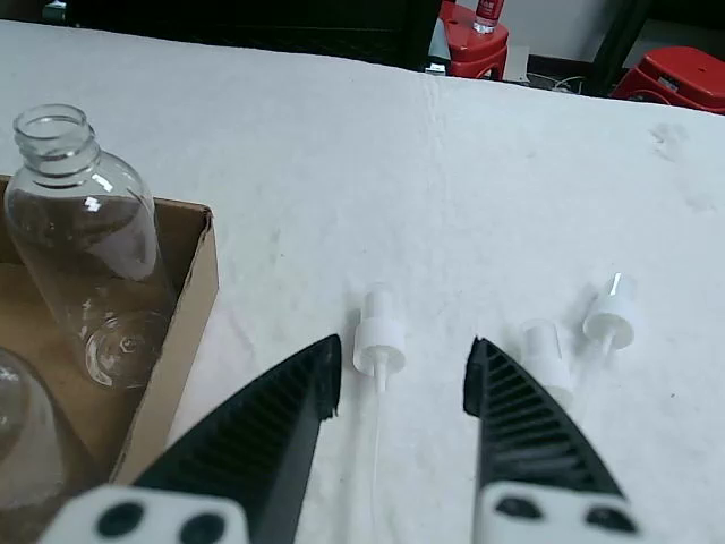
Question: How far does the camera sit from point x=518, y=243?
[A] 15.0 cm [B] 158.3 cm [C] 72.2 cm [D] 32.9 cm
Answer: D

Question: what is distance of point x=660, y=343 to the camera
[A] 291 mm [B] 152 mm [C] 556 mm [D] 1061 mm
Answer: A

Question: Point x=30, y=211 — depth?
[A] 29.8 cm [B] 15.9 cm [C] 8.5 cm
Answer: B

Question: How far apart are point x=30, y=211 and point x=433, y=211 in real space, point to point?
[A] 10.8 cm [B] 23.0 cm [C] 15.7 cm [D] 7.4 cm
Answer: B

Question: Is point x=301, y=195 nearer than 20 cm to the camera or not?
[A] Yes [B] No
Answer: B

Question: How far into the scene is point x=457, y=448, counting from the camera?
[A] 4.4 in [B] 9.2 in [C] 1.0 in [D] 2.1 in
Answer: B

